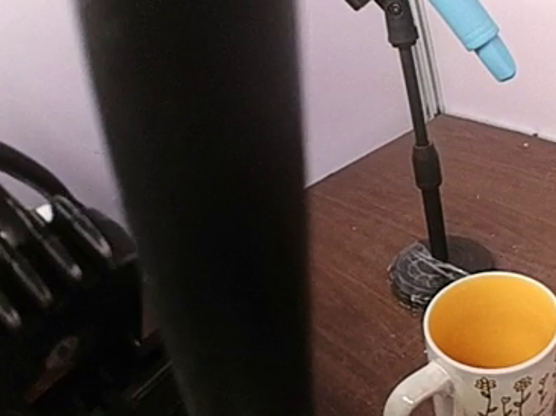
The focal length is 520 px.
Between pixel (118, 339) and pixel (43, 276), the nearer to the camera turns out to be pixel (43, 276).
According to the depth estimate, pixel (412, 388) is 27.6 cm from the camera.
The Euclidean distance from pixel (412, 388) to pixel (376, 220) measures 37.7 cm.
